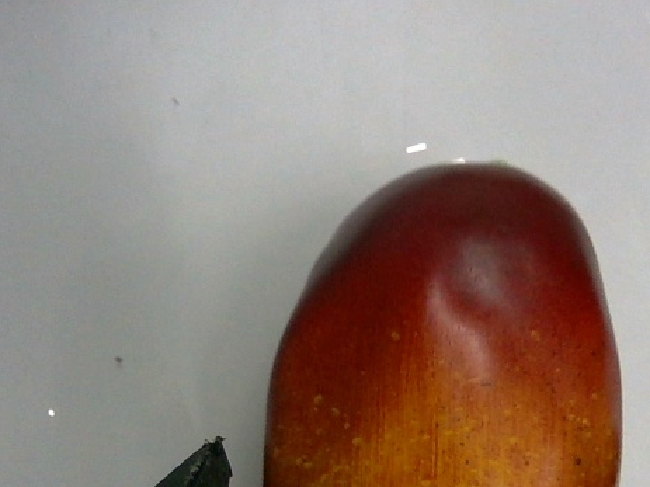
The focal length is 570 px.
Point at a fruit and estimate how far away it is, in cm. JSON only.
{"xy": [444, 434], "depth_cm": 7.4}
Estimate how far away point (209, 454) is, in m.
0.087
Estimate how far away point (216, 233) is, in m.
0.136
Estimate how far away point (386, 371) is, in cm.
7.7
